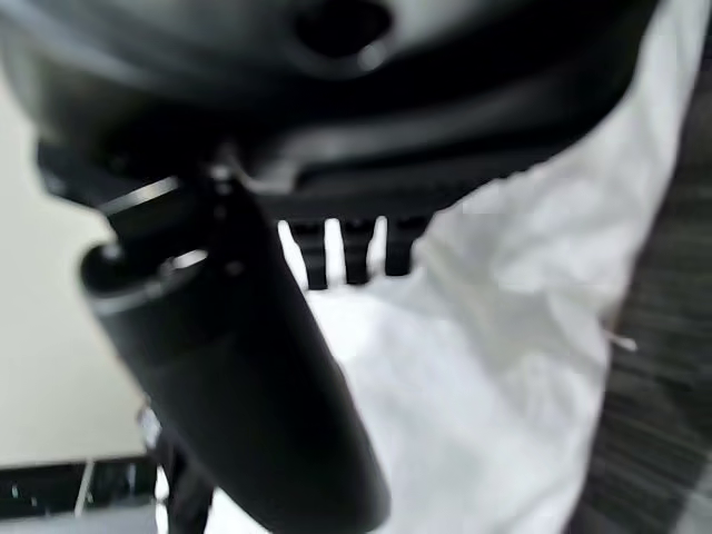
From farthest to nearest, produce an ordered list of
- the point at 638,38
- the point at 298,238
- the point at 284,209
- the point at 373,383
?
1. the point at 373,383
2. the point at 298,238
3. the point at 284,209
4. the point at 638,38

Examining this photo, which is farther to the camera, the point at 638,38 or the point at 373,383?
the point at 373,383

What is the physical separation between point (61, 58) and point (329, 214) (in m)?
0.050

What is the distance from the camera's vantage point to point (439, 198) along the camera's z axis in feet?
0.235

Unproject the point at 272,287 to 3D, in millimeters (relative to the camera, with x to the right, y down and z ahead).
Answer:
(-15, 2, 62)

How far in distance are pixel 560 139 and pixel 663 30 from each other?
0.715 ft

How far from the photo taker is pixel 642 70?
0.595 feet

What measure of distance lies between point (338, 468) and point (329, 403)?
0.018m

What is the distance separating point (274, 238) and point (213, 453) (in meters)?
0.044

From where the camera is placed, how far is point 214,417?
63 mm

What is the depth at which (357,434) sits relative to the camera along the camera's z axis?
0.083 meters

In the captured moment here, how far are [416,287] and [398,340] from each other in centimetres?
3.5

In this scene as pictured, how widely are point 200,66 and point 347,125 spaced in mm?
20

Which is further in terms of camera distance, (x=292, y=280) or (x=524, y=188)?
(x=524, y=188)

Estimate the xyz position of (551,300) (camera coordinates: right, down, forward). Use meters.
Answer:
(0.118, 0.014, 0.203)

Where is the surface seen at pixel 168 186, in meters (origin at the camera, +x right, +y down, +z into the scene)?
(-0.029, -0.014, 0.052)

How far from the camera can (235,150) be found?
0.053 meters

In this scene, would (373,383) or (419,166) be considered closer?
(419,166)

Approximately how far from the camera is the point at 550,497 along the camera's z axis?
0.728ft

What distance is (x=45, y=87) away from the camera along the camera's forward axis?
0.044m

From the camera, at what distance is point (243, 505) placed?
0.075 metres

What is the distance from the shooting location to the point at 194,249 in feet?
0.179

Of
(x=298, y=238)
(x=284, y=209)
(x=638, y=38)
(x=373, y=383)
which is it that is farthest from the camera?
(x=373, y=383)
